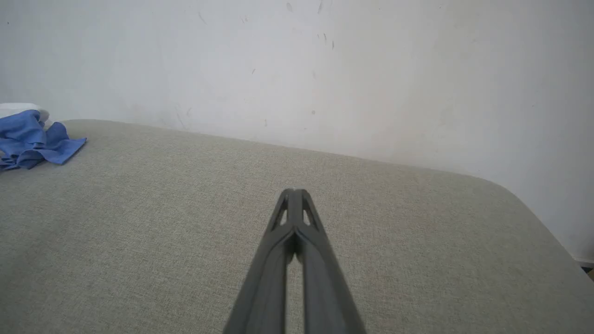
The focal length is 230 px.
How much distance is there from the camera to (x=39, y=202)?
0.971 feet

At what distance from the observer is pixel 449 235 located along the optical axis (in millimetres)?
307

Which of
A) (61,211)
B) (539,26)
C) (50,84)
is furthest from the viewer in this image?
(50,84)

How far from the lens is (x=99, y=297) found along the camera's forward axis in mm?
212

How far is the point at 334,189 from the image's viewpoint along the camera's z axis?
1.201 ft

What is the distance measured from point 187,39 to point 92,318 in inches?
22.01

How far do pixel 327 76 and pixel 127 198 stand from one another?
1.448 feet

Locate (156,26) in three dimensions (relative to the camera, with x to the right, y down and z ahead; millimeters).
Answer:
(-328, -333, 537)

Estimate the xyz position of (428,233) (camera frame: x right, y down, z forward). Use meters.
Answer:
(0.180, 0.091, 0.304)

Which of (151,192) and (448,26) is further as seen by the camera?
(448,26)

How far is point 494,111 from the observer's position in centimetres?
47.4

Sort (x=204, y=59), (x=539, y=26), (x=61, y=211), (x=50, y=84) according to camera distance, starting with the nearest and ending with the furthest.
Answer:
1. (x=61, y=211)
2. (x=539, y=26)
3. (x=204, y=59)
4. (x=50, y=84)

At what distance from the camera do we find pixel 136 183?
0.338 metres

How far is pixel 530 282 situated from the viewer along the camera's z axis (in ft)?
0.850

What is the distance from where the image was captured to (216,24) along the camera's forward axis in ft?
1.668

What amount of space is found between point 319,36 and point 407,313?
0.491 meters

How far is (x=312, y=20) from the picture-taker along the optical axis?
0.463 meters

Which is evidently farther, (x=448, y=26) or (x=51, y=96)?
(x=51, y=96)

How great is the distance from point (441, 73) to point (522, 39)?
0.470 ft

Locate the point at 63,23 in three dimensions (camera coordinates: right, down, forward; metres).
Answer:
(-0.616, -0.381, 0.578)

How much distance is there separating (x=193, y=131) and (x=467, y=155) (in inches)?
28.80

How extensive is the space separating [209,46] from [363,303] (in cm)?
58.6

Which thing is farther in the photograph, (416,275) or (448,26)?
(448,26)
